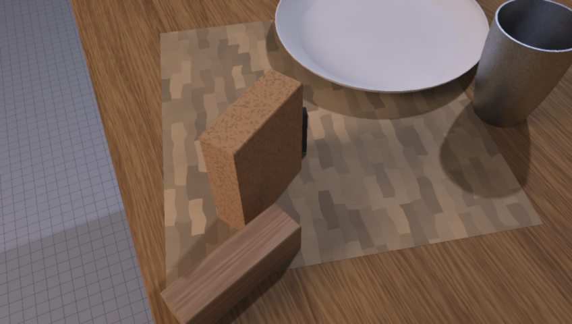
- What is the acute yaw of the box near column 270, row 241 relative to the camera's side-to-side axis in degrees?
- 43°
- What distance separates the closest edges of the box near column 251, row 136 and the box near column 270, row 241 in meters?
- 0.01 meters
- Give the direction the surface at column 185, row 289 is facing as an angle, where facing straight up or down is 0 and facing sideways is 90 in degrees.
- 0°
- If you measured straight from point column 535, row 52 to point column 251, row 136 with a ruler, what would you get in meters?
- 0.23 meters
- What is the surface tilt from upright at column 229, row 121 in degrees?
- 90°
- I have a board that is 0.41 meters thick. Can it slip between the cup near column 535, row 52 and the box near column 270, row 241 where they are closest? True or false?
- False
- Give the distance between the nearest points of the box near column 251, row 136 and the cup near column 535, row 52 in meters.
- 0.17 meters
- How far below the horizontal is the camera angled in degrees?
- 52°
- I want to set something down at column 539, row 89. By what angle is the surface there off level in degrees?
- 85°
